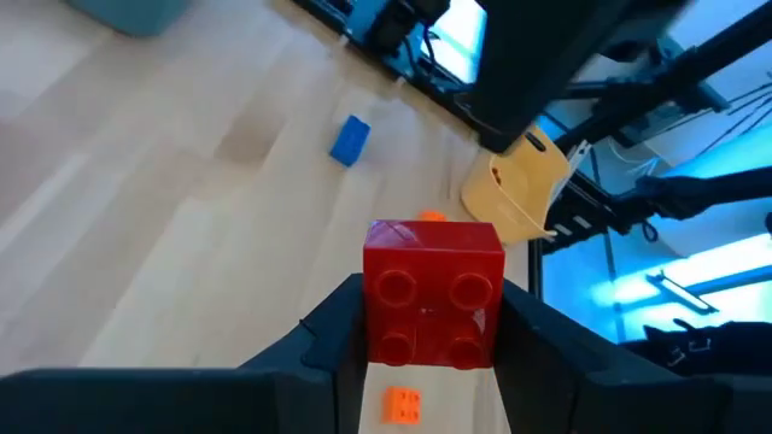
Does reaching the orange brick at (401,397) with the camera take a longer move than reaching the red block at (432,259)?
yes
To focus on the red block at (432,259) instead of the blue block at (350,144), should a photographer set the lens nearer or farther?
nearer
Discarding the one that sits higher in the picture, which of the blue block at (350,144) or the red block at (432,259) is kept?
the red block
